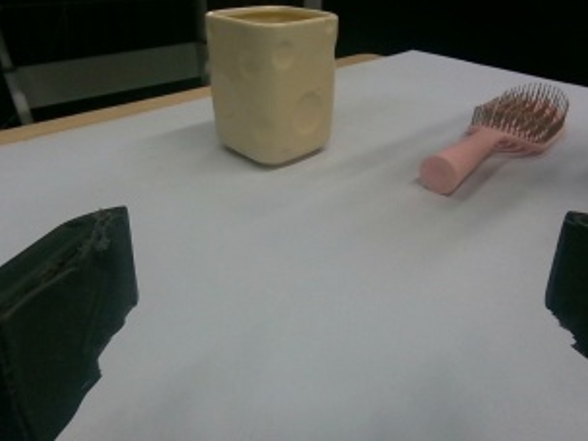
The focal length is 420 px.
[request] Does the cup near (273, 84) have a width below 50 millimetres? (Y/N)
[reply] N
[request] The cup near (273, 84) stays put; if you carried the pink hairbrush near (498, 138) there, would you move it right or left across the image?
[reply] left
